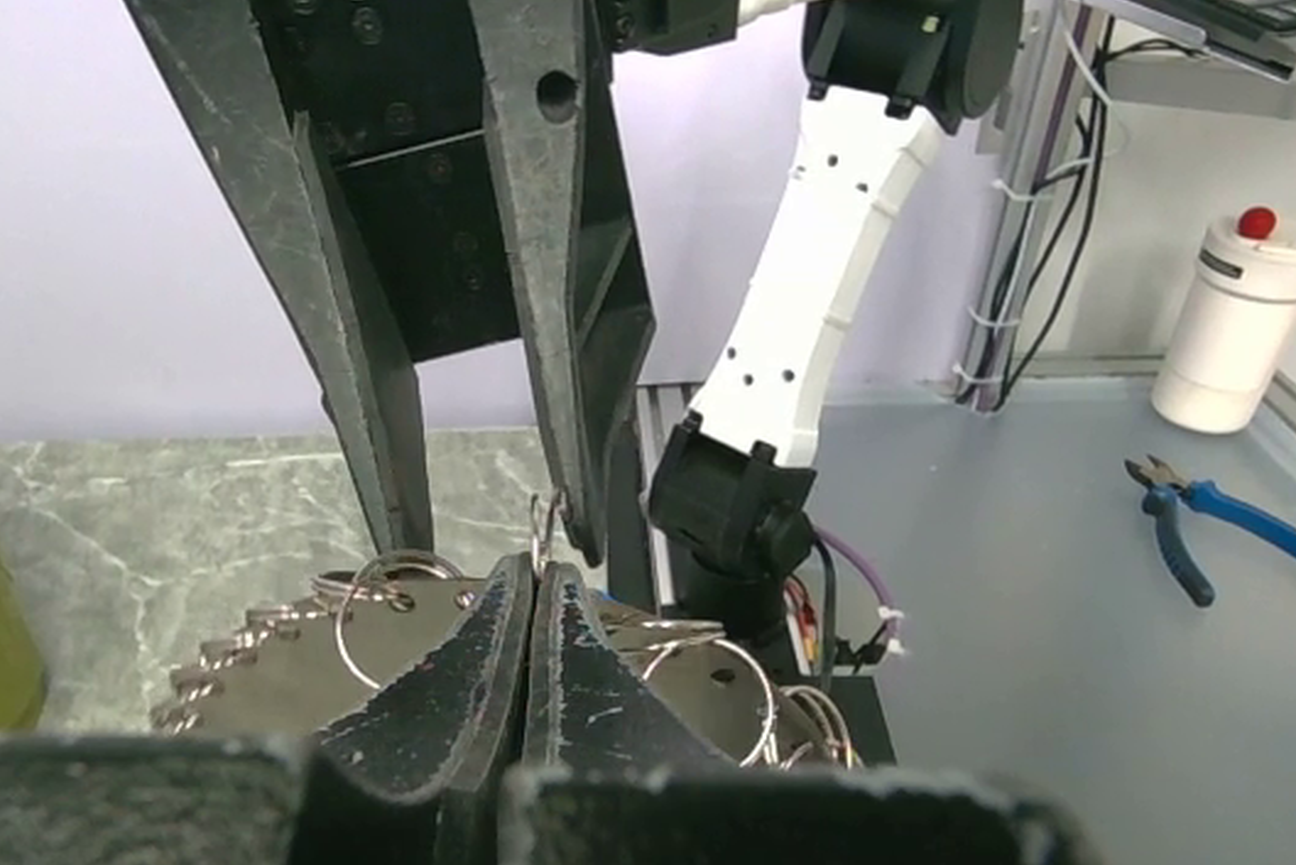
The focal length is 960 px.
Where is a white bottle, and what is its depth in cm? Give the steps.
Location: (1265, 265)
Endpoints: (1173, 419), (1290, 221)
Size in pixels = sqrt((1290 - 1173)**2 + (419 - 221)**2) = 230 px
Actual size ~ 16.9 cm
Distance from the camera = focal length * actual size / size in pixels = 960 * 16.9 / 230 = 70.5 cm
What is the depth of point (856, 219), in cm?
47.6
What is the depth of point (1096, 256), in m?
0.86
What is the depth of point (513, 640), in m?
0.11
